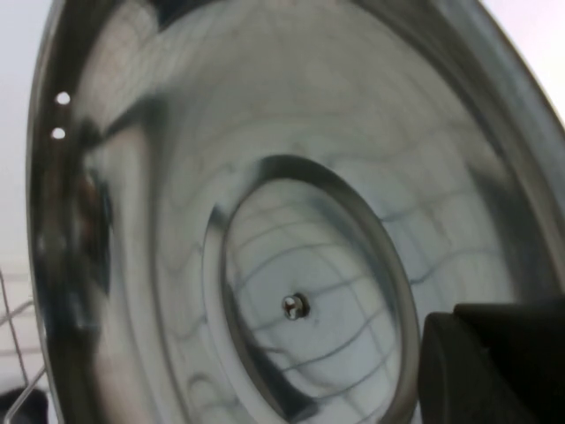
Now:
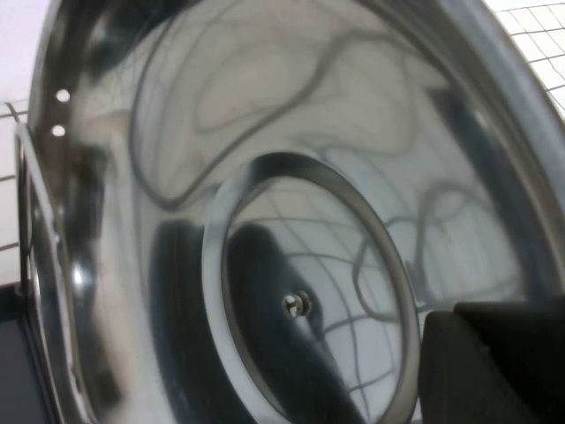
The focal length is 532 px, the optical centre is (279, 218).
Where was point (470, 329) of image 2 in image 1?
on the gripper
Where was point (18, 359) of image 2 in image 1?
out of view
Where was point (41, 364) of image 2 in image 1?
out of view
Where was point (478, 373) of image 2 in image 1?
on the gripper
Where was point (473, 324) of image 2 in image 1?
on the gripper
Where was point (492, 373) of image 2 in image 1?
on the gripper
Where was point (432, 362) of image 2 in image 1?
on the gripper
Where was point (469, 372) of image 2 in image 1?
on the gripper
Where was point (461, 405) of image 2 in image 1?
on the gripper
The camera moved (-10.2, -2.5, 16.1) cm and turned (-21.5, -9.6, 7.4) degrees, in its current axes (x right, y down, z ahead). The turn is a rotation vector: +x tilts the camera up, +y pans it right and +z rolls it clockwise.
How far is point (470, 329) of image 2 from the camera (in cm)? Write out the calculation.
Match in image 1: it moves with the camera, so can't triangulate
Depth ≈ 9.9 cm
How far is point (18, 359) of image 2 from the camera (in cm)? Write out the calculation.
Match in image 1: out of view, so can't triangulate
Depth ≈ 28.8 cm
